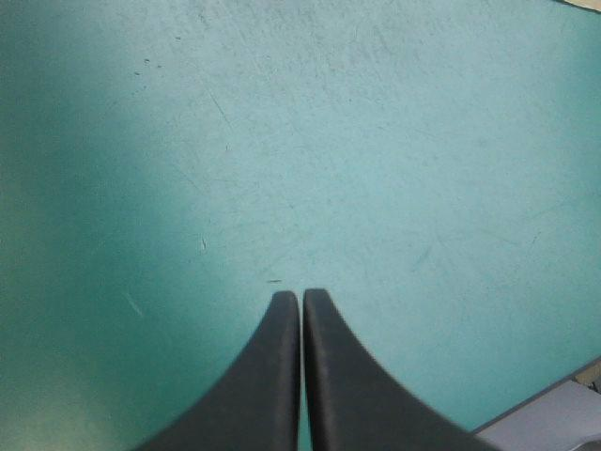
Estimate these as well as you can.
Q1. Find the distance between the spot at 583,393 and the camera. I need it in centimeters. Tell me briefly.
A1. The distance between the lens and the spot at 583,393 is 29.8 cm.

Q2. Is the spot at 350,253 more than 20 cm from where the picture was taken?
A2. yes

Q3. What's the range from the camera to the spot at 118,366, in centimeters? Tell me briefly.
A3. The z-distance from the camera to the spot at 118,366 is 28.1 cm.

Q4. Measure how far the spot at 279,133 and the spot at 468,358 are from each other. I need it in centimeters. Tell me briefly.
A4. Taking depth into account, the spot at 279,133 and the spot at 468,358 are 19.8 cm apart.

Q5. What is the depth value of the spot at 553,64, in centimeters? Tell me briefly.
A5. The distance from the camera to the spot at 553,64 is 37.9 cm.

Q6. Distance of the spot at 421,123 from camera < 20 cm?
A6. no

